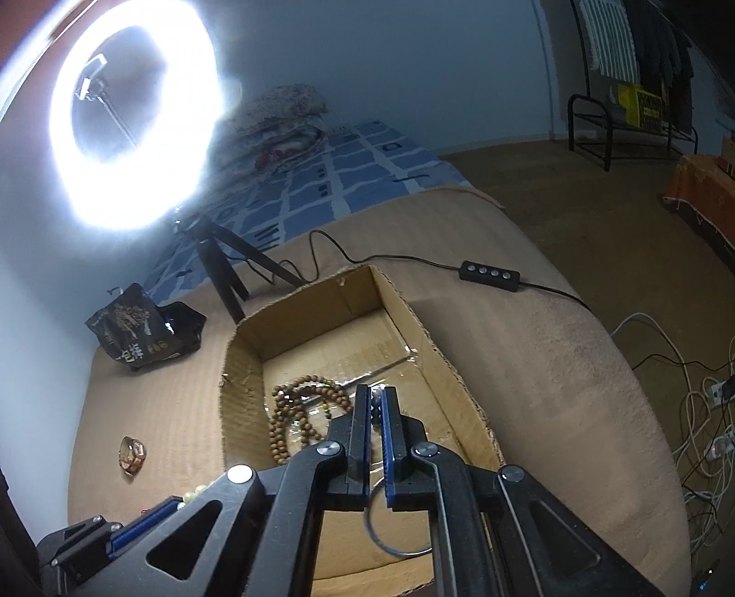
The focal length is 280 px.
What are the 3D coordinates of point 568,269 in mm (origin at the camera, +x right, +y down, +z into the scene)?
(587, -146, 676)

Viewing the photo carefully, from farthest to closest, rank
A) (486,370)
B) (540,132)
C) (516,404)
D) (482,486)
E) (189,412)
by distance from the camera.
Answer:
(540,132), (189,412), (486,370), (516,404), (482,486)

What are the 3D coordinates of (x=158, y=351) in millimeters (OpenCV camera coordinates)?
(-335, 51, 352)

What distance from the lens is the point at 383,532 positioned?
0.16 meters

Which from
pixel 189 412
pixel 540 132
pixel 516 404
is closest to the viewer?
pixel 516 404

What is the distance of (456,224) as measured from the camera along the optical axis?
1.255 ft

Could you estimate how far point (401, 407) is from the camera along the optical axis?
229 millimetres

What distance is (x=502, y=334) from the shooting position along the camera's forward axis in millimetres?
248

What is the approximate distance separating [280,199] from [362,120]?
86.6 cm

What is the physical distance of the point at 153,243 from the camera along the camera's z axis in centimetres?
82.1

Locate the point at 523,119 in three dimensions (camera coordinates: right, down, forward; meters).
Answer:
(0.947, -1.235, 1.220)

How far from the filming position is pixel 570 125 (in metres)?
1.02

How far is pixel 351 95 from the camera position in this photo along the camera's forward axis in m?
1.08

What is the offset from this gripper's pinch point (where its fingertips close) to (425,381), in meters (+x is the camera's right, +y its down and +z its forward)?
(0.047, 0.017, 0.109)

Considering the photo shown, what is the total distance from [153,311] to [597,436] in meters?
0.53

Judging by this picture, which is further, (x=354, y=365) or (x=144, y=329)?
(x=144, y=329)

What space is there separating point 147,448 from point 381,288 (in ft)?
1.29

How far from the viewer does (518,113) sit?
119.5cm

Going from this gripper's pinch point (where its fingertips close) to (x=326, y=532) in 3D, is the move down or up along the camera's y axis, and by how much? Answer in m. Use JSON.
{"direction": "down", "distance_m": 0.129}

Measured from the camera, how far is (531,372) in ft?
0.71

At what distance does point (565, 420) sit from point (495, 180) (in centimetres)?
122.6

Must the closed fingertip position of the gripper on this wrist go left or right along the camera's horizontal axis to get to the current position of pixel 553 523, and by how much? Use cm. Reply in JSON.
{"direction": "right", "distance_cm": 4.4}

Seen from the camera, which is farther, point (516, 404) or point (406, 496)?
point (516, 404)

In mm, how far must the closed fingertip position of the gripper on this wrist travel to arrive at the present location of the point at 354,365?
142

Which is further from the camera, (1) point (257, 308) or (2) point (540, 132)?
(2) point (540, 132)

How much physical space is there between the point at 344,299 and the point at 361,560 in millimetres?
244

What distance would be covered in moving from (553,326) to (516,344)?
46mm
